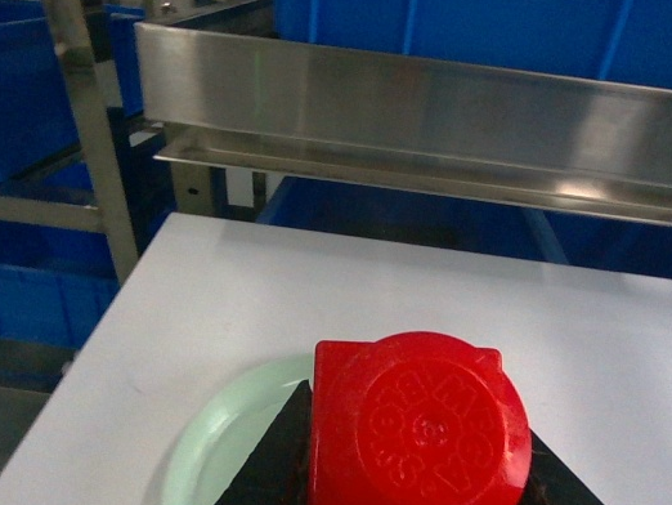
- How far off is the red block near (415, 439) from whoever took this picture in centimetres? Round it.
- That's 7 cm.
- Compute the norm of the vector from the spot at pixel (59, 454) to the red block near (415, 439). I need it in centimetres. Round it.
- About 32 cm, straight-line.
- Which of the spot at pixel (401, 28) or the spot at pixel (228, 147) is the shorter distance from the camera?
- It looks like the spot at pixel (401, 28) is nearer.
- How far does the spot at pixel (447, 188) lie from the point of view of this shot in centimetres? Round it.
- 41 cm or so.
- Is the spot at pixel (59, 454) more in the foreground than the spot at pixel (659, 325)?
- yes
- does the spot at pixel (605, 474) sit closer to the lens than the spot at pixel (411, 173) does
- yes
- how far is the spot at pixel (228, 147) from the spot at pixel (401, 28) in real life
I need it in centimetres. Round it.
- I get 17 cm.
